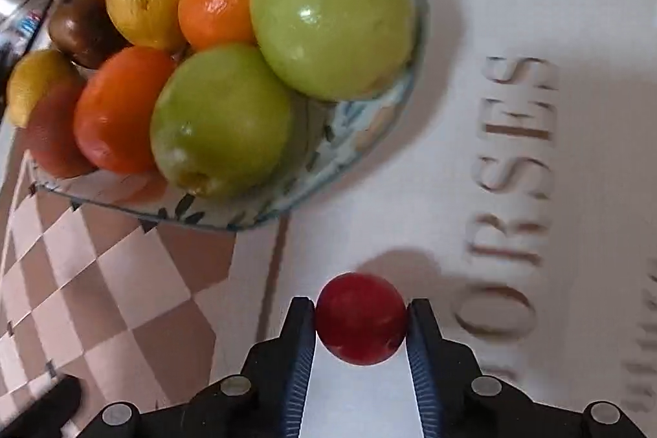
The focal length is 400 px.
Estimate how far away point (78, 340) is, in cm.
19.4
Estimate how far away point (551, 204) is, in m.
0.135
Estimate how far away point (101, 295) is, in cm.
19.3
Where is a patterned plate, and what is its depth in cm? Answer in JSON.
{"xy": [331, 138], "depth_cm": 15.3}
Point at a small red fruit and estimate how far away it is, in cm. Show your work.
Pixel: (360, 312)
Edges: (352, 362), (369, 274)
Size in the image = √((369 - 352)² + (362 - 274)²) = 90 px
Real size ≈ 2.8 cm
Distance from the camera = focal length · real size / size in the image = 400 · 2.8 / 90 = 12.4 cm
